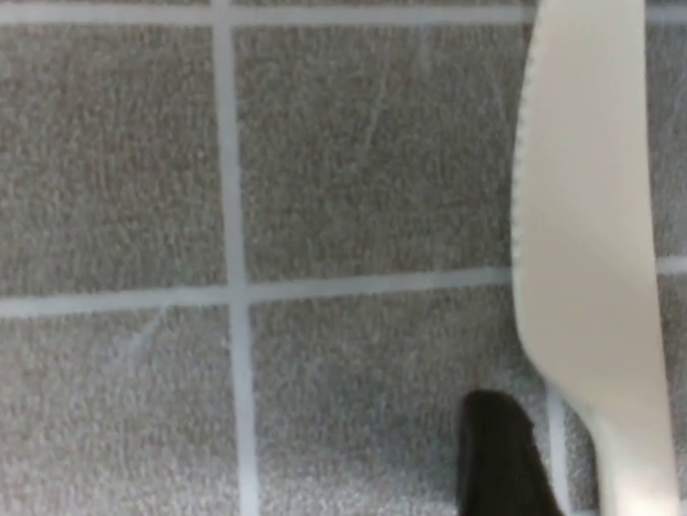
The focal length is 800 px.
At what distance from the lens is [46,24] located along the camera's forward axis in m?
0.11

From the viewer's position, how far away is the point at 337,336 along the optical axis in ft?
0.39

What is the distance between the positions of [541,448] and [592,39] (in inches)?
2.40

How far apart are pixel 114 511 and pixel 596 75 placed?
0.306ft

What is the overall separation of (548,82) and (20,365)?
8.5 centimetres

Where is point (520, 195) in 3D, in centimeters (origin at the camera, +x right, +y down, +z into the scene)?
(2.6, -0.9, 11.9)

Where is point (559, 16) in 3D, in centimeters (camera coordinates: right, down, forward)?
(3.2, -3.5, 12.0)

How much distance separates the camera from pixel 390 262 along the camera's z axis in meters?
0.12

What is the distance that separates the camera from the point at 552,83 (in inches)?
4.70

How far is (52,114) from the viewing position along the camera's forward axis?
0.11 metres

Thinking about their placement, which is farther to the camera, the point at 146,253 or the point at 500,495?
the point at 146,253

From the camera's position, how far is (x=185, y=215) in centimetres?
11.2

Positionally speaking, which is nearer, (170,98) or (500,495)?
(500,495)

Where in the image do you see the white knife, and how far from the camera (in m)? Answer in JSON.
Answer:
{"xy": [592, 251], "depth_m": 0.119}

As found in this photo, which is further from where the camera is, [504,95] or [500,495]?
[504,95]

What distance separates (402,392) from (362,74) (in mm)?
47

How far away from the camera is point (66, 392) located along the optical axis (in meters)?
0.11

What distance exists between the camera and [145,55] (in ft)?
0.36
